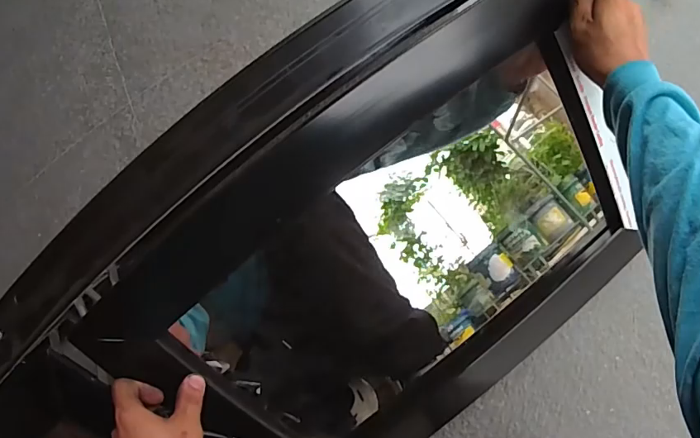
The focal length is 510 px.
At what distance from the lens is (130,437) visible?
1.156ft

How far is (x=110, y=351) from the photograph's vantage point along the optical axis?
40.3cm

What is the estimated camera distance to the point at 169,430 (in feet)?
1.184

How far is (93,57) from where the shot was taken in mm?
787

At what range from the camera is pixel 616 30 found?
35.5cm

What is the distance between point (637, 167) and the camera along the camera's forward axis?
1.061ft

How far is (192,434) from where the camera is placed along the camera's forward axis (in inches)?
14.65

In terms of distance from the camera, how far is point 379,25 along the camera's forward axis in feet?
0.990

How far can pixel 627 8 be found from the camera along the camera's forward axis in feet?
1.175
